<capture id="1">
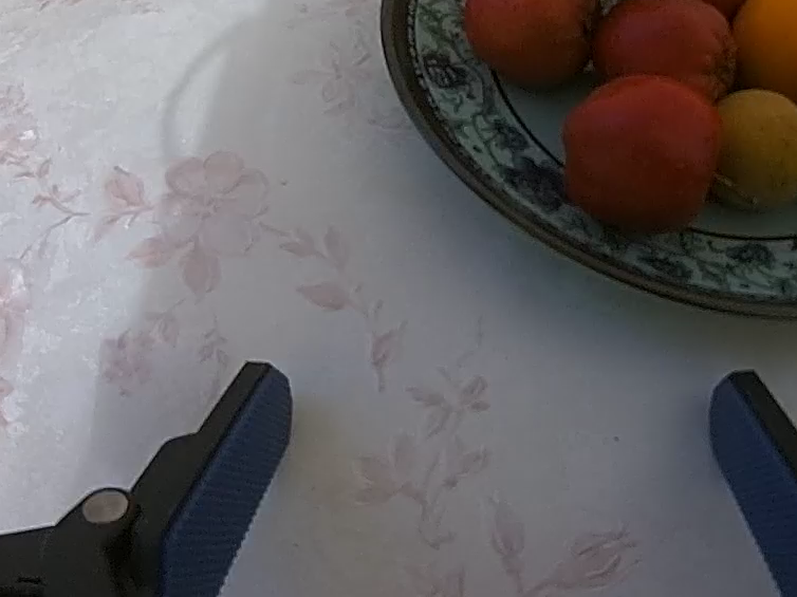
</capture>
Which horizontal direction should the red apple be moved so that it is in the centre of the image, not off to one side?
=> left
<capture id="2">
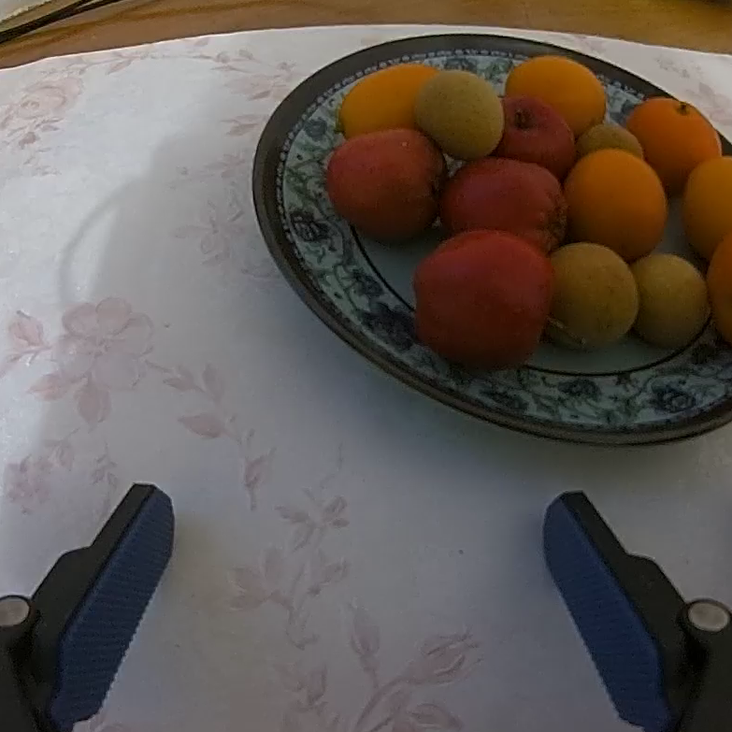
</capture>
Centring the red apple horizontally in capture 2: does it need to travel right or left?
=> left
